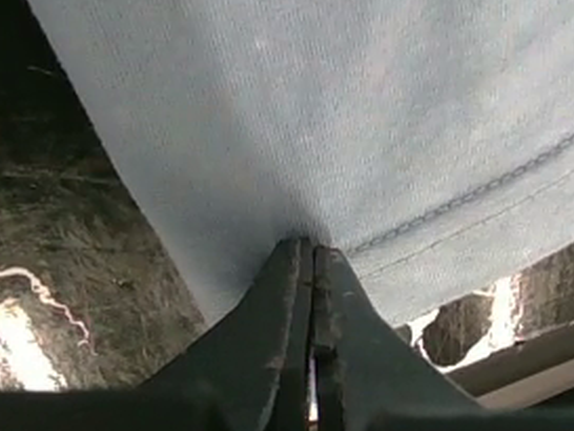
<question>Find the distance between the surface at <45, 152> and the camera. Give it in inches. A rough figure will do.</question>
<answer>5 in.</answer>
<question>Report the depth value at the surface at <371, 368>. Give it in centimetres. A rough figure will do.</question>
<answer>9 cm.</answer>
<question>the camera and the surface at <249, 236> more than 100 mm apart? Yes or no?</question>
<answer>Yes.</answer>
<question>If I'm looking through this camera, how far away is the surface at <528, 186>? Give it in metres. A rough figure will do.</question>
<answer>0.16 m.</answer>
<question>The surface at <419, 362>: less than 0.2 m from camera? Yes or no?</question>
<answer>Yes.</answer>
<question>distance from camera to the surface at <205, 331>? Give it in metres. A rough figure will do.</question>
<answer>0.10 m.</answer>
